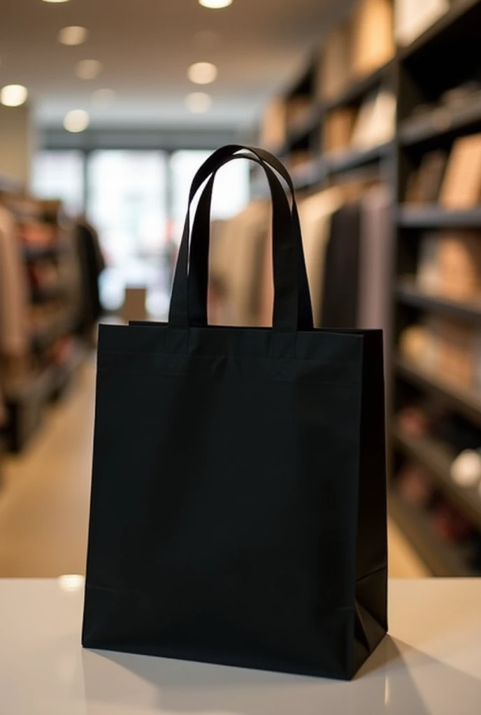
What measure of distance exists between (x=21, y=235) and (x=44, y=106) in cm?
357

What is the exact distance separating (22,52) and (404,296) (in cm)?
232

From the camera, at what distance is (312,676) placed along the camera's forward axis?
87cm

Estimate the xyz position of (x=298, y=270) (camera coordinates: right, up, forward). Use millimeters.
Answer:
(49, 74, 853)

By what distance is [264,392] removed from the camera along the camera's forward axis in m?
0.86

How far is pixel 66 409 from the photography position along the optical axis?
18.7ft

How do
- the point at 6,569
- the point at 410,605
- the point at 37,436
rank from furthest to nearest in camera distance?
1. the point at 37,436
2. the point at 6,569
3. the point at 410,605

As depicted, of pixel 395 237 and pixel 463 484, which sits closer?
pixel 463 484

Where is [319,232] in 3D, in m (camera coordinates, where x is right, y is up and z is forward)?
(0.26, 0.41, 3.30)

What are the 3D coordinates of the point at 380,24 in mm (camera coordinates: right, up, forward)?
(475, 1131, 3422)

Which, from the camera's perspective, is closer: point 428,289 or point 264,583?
point 264,583

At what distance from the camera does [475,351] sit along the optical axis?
2.94 metres

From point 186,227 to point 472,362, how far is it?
7.25 feet

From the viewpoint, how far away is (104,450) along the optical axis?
92cm

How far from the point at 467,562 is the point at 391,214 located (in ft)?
4.20

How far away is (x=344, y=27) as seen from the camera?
2.26 meters

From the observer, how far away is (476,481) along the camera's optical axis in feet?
9.35

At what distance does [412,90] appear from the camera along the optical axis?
11.5 ft

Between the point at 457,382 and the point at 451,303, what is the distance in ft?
0.86

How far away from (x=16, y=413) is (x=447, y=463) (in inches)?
93.7

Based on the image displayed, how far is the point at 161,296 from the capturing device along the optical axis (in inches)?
82.5

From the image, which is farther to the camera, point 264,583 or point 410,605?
point 410,605

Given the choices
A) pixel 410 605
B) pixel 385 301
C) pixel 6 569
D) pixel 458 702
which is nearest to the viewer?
pixel 458 702
